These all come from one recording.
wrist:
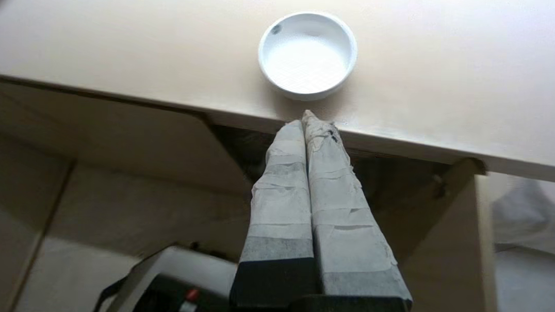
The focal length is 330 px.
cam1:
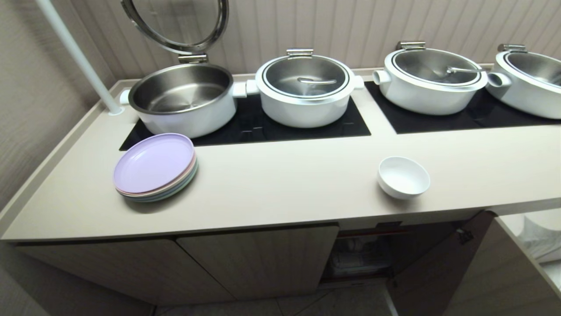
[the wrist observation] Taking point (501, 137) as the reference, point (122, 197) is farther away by 0.939m.
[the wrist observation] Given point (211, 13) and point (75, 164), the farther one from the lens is point (75, 164).
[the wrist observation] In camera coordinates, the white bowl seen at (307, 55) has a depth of 0.439m.
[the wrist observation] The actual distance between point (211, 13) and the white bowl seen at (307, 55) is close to 0.164m.
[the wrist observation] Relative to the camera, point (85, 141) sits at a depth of 0.851m.
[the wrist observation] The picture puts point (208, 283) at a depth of 1.026m.
